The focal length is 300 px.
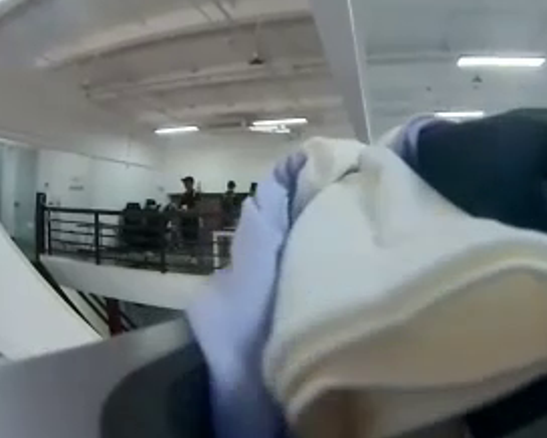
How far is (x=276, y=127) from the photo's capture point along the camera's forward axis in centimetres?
622.5

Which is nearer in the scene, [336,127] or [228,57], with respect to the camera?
[228,57]

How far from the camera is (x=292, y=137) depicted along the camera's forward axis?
628.2 cm

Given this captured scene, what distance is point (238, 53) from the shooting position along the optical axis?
455.7 centimetres

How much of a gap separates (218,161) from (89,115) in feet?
9.627

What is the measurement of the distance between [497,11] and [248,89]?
457.9 cm

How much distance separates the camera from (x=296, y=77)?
502.0cm

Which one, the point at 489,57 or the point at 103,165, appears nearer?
the point at 489,57

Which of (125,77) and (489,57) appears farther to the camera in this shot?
(125,77)

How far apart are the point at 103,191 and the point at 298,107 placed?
4.434m

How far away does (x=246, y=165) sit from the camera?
6.533 metres

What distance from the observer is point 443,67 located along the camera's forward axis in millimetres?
4177

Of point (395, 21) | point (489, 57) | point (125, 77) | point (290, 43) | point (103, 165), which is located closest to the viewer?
point (489, 57)

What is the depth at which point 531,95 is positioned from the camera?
4.331 m

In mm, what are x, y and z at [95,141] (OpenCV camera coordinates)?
(-3832, -1467, 6271)

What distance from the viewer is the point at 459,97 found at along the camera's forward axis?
16.752 feet

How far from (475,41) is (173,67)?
5227mm

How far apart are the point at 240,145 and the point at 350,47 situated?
502.7cm

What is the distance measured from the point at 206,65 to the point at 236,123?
5.024 ft

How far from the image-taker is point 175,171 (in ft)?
22.217

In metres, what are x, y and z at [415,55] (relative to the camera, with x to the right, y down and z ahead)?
(2.160, -2.608, 3.968)

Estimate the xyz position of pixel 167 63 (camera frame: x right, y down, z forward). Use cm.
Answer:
(-196.5, -259.4, 496.9)

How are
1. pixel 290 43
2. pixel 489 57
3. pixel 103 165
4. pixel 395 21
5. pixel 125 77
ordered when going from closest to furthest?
1. pixel 489 57
2. pixel 395 21
3. pixel 290 43
4. pixel 125 77
5. pixel 103 165
